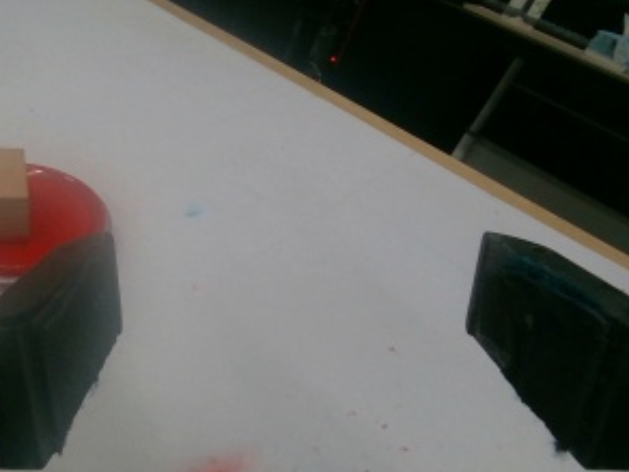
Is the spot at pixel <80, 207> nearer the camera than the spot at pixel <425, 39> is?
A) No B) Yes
B) Yes
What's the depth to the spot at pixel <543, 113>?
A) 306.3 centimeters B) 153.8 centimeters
B) 153.8 centimeters
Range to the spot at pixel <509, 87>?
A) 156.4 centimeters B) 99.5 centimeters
A) 156.4 centimeters
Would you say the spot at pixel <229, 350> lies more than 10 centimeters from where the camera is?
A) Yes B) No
A) Yes
